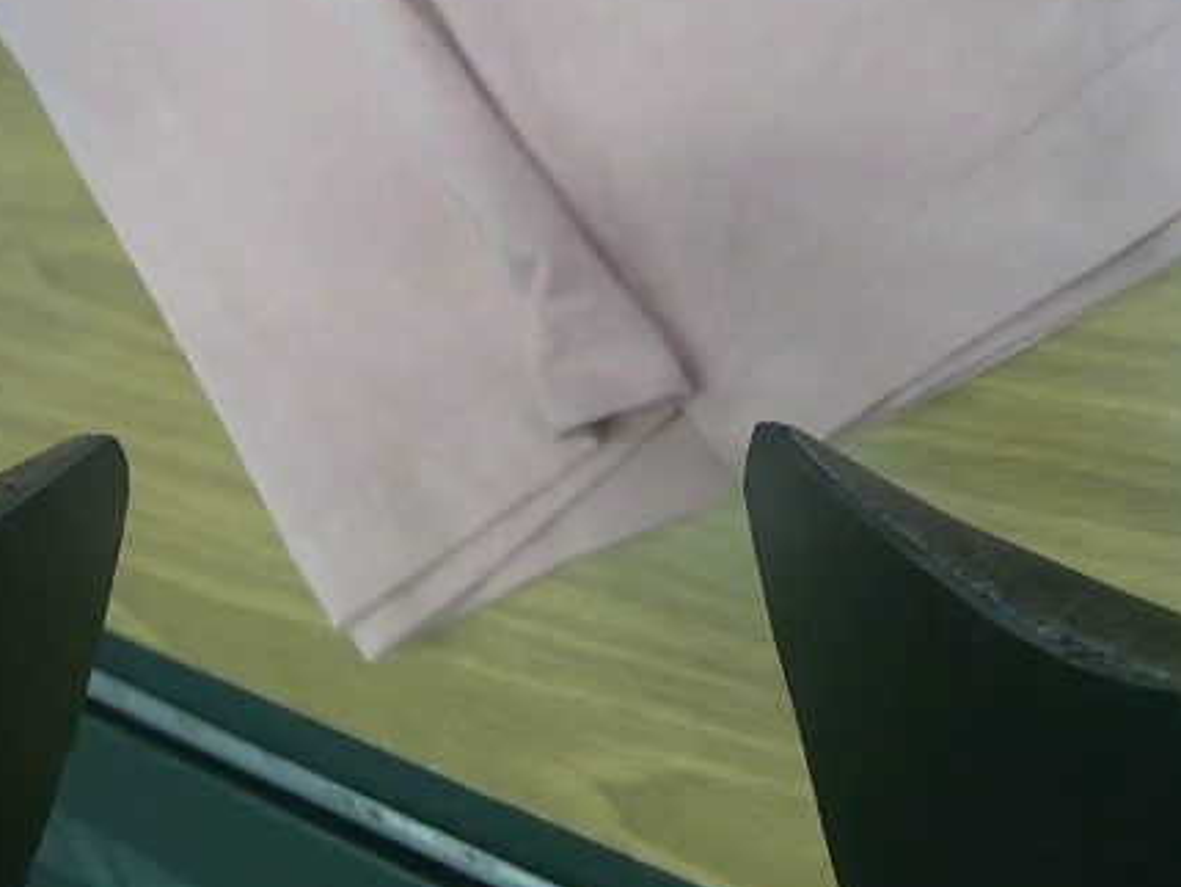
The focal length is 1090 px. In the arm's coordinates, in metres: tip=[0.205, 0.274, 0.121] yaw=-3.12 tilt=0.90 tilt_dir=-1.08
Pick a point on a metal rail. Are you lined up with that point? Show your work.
Metal rail: at (411, 825)
Going straight down, the gripper lands at: (673, 368)
Offset right in the image ≈ -0.075 m
Offset up in the image ≈ -0.128 m
Image right, in the arm's axes = (cos(yaw), sin(yaw)) = (cos(-3.12), sin(-3.12)) = (-1.000, -0.022)
Image up, in the arm's axes = (-sin(yaw), cos(yaw)) = (0.022, -1.000)
Move = offset right · image right + offset up · image up = -0.075 · (-1.000, -0.022) + (-0.128) · (0.022, -1.000) = (0.072, 0.130) m
Goal = tip + move = (0.205, 0.274) + (0.072, 0.130) = (0.277, 0.404) m
Length of the move = √(0.072² + 0.130²) = 0.149 m
Lined up (within 0.02 m)? 0.149 ≥ 0.02, so no
